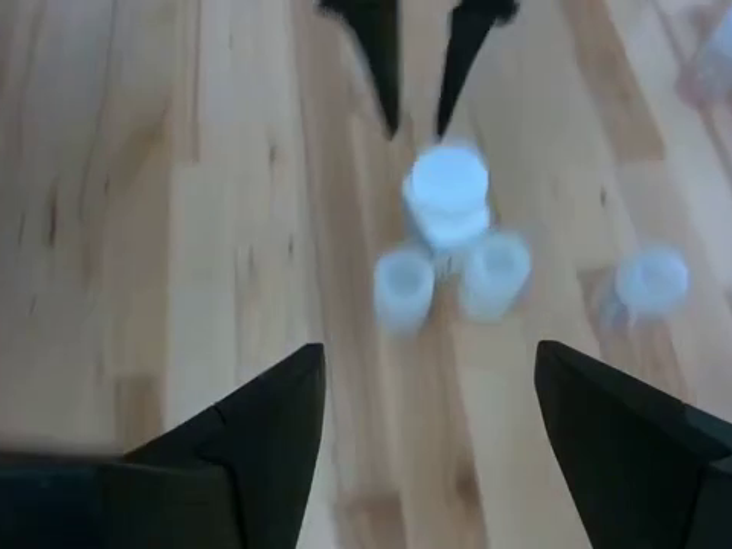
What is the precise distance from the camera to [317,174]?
34.8 cm

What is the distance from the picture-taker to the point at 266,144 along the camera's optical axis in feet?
1.18

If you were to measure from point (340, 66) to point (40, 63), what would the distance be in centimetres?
23.8

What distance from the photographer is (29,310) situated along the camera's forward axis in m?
0.32

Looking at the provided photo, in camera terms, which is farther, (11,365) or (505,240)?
(11,365)

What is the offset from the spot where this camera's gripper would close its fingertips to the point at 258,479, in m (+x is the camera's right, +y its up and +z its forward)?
(-0.029, -0.008, -0.042)

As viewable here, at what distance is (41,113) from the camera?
37.9cm

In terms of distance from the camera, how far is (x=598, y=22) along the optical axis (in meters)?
0.39

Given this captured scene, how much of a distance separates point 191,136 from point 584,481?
1.161ft

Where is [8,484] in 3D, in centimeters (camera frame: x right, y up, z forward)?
(-2.6, -1.5, 3.7)

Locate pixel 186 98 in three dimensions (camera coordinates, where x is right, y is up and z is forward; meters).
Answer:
(-0.135, 0.133, 0.379)

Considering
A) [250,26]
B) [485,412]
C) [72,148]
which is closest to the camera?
[485,412]

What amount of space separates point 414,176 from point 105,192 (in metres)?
0.23

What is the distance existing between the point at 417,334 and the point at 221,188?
169 millimetres

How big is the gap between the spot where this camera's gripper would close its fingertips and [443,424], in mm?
188

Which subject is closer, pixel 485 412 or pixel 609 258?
pixel 485 412

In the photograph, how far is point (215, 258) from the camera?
1.075ft

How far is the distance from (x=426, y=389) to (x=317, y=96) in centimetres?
23.0

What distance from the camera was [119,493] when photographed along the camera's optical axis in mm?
39

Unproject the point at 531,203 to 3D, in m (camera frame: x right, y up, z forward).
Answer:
(0.113, 0.048, 0.333)

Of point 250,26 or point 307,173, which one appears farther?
point 250,26

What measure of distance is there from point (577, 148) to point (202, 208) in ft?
0.88

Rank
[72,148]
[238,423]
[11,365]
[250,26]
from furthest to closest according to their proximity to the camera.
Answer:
[250,26]
[72,148]
[11,365]
[238,423]

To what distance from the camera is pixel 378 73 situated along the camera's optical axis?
0.27 meters

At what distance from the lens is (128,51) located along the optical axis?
400 mm

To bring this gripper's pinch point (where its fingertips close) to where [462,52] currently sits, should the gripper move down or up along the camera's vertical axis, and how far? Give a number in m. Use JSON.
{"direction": "up", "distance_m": 0.129}

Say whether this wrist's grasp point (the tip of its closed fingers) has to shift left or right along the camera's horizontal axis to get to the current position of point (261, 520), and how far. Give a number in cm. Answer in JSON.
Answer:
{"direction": "left", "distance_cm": 2.9}
